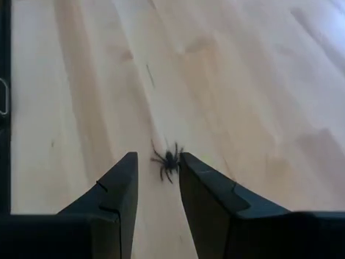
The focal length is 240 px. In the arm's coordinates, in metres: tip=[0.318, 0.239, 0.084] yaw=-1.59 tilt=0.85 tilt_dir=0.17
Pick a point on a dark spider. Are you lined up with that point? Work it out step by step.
Dark spider: at (166, 162)
Where the gripper would land if lowered straight down: (178, 200)
Offset right in the image ≈ -0.008 m
Offset up in the image ≈ 0.032 m
Image right, in the arm's axes = (cos(yaw), sin(yaw)) = (cos(-1.59), sin(-1.59)) = (-0.019, -1.000)
Image up, in the arm's axes = (-sin(yaw), cos(yaw)) = (1.000, -0.019)
Move = offset right × image right + offset up × image up = -0.008 × (-0.019, -1.000) + 0.032 × (1.000, -0.019) = (0.032, 0.007) m
Target = tip + move = (0.318, 0.239) + (0.032, 0.007) = (0.350, 0.246) m
Length of the move = √(0.032² + 0.007²) = 0.033 m
Lined up (within 0.02 m)? 0.033 ≥ 0.02, so no
